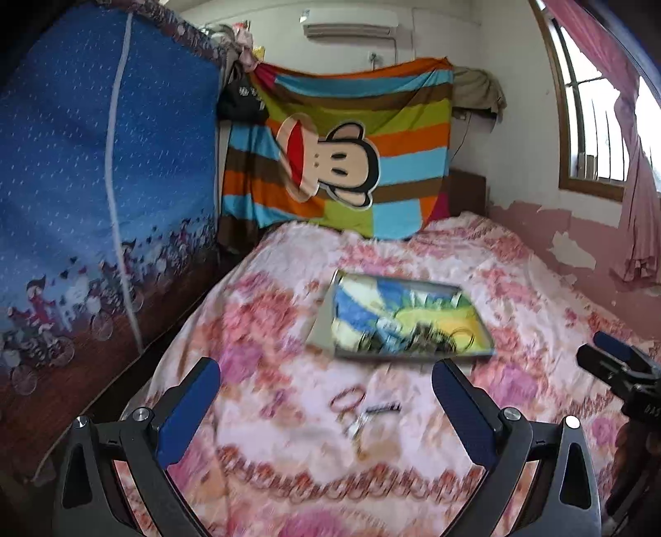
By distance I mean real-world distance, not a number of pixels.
pixel (296, 436)–pixel (453, 263) distance: 3.1 ft
estimated 3D distance, pixel (188, 481) to pixel (265, 177): 4.9 ft
range pixel (381, 98) to pixel (438, 151): 1.9 ft
pixel (438, 151) z-depth: 4.6 ft
distance camera to pixel (354, 188): 5.0 ft
depth at pixel (381, 98): 4.6 ft
